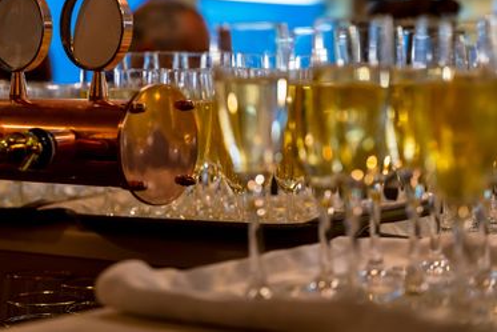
(1) How much jaw opening does the champagne glass at (341, 135) require?
Solution: 8cm
(2) Between the champagne glass at (341, 135) and the copper barrel-shaped housing at (96, 139), how far is it?
Solution: 41cm
(3) who is bigger, the champagne glass at (341, 135) or the round copper tap disc at (157, 144)?
Solution: the champagne glass
(4) Which one's nearer, the round copper tap disc at (157, 144) or the champagne glass at (341, 135)?
Solution: the champagne glass
